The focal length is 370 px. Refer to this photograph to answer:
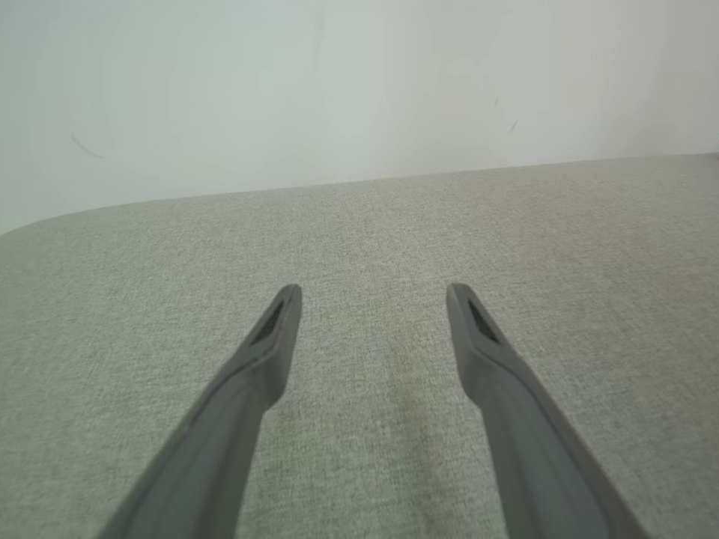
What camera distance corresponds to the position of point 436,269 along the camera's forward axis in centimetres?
21.0

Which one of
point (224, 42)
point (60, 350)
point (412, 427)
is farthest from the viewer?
point (224, 42)

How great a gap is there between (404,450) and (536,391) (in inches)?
3.02

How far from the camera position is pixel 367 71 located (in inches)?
16.86

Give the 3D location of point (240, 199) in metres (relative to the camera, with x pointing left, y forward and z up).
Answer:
(0.106, 0.323, 0.062)

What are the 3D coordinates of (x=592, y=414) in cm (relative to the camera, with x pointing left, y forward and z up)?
(-8.8, 13.7, -5.5)

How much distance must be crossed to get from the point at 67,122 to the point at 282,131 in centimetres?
24.6

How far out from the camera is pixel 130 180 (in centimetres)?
45.8

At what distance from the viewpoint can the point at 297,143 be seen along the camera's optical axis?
463 millimetres

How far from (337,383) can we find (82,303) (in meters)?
0.16

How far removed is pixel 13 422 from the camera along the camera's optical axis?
0.491ft

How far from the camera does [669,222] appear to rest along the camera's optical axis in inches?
9.46

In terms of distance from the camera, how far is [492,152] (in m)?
0.51

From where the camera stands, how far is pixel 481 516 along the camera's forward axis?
115 mm

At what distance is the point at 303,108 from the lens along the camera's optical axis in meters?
0.44

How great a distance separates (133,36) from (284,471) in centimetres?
46.1

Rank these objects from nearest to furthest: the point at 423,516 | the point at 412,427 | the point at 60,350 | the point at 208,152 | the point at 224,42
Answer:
the point at 423,516, the point at 412,427, the point at 60,350, the point at 224,42, the point at 208,152

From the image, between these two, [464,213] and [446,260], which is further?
[464,213]

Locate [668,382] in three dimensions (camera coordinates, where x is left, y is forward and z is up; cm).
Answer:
(-12.6, 14.5, -4.7)

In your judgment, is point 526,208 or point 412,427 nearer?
point 412,427

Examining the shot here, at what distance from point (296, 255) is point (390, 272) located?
6.1cm

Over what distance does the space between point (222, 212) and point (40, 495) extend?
0.21 metres

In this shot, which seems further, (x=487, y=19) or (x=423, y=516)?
(x=487, y=19)
